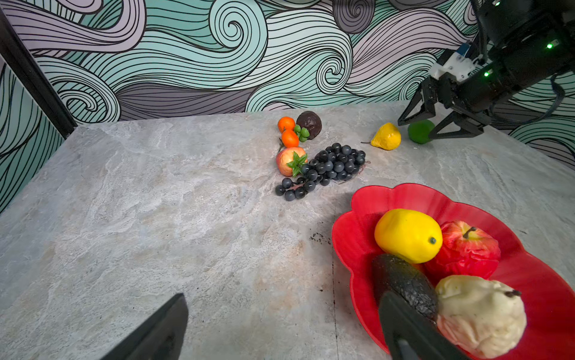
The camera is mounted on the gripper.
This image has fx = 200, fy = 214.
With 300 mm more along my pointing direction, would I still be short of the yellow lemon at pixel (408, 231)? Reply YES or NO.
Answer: NO
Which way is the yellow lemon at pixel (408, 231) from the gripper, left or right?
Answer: right
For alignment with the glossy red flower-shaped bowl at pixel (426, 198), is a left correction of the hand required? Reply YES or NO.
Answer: NO
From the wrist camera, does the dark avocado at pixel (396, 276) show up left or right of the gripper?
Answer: right
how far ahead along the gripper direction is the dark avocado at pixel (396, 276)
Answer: 92 mm
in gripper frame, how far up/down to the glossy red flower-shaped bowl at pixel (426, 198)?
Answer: down by 73 mm
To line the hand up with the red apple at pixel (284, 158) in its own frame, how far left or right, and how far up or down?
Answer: right by 7 mm / down by 37 mm
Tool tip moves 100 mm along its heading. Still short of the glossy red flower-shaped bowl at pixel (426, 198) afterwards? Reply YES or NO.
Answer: YES
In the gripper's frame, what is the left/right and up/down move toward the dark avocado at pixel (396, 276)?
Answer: right by 125 mm / down by 94 mm
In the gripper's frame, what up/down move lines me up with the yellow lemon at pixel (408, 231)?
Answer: down by 64 mm
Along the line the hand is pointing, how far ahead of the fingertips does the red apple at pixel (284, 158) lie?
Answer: 290 mm
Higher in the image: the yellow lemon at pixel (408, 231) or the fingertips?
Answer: the yellow lemon at pixel (408, 231)
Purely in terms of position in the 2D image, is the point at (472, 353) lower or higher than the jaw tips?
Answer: lower
